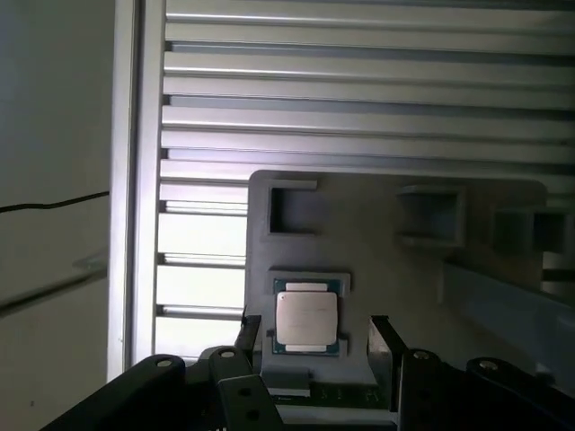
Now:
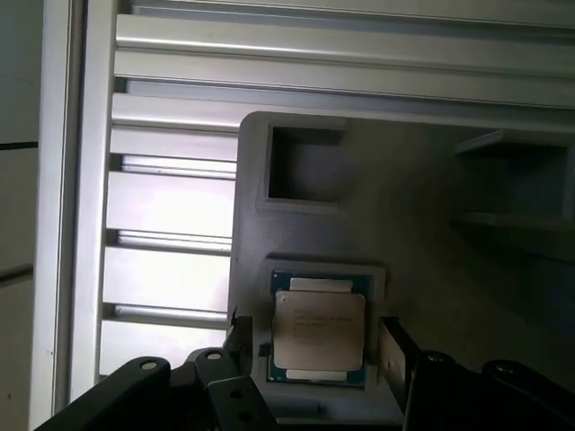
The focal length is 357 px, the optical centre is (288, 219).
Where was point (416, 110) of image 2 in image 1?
[369, 165]
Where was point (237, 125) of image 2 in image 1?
[247, 179]
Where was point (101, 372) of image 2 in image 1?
[155, 353]
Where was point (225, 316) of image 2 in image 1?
[241, 311]
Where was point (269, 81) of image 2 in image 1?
[267, 148]
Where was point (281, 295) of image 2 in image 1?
[280, 295]
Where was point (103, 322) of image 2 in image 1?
[157, 318]
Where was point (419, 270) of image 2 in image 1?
[374, 275]
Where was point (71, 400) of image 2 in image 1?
hidden
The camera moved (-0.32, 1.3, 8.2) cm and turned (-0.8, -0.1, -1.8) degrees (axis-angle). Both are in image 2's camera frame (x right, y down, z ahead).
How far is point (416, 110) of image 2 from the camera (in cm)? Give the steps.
Match in image 1: (369, 165)
Lens distortion: small
Without the rotation = (369, 165) rotated by (0.8, 0.1, 1.8) degrees = (372, 162)
Shift in y = 162 - 110 = 52 px
Pixels from centre = 162 - 219 = -57 px
Depth = (focal length * move down - pixels from centre * move ahead) / shift = (357 * 1.3 - (-57) * 8.2) / 52 = (464.1 - (-467.4)) / 52 = 931.5 / 52 = 17.9 cm
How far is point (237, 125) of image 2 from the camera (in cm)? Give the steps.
Match in image 1: (247, 179)
Lens distortion: small
Without the rotation = (247, 179) rotated by (0.8, 0.1, 1.8) degrees = (249, 173)
Shift in y = 173 - 125 = 48 px
Pixels from centre = 173 - 219 = -46 px
Depth = (focal length * move down - pixels from centre * move ahead) / shift = (357 * 1.3 - (-46) * 8.2) / 48 = (464.1 - (-377.2)) / 48 = 841.3 / 48 = 17.5 cm
